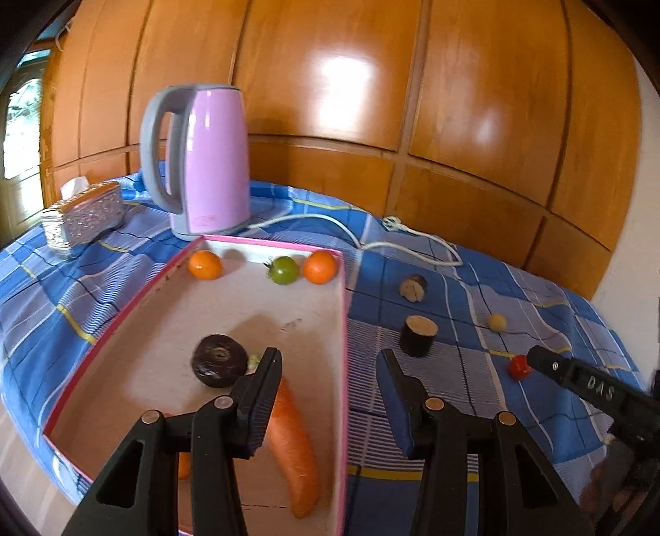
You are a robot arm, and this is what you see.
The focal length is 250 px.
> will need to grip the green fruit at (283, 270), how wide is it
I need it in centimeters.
3.2 centimetres
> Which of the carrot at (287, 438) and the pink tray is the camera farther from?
the pink tray
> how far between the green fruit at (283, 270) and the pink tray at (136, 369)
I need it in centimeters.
17.5 centimetres
